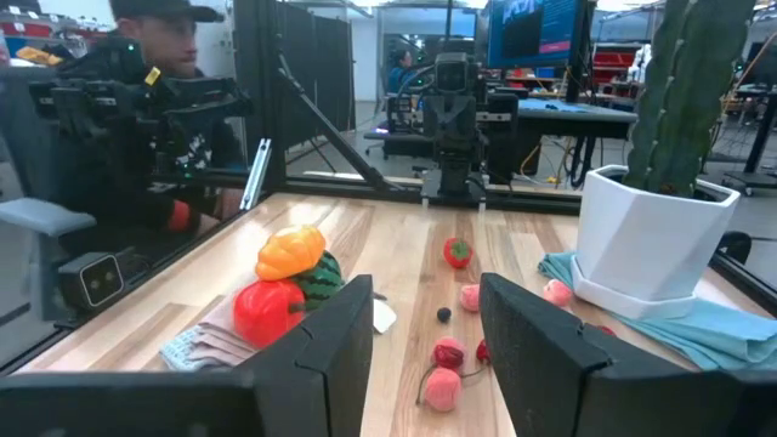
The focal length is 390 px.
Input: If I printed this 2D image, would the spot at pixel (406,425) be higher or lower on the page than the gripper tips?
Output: Lower.
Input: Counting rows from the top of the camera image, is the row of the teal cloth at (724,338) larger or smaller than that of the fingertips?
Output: Larger.
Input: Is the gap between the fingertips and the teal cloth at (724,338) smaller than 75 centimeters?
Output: Yes.
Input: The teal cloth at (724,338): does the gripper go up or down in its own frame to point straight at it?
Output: down
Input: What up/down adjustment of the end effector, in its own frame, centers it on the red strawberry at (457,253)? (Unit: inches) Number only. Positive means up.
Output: -6.4
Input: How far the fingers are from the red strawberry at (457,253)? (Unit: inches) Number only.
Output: 16.1
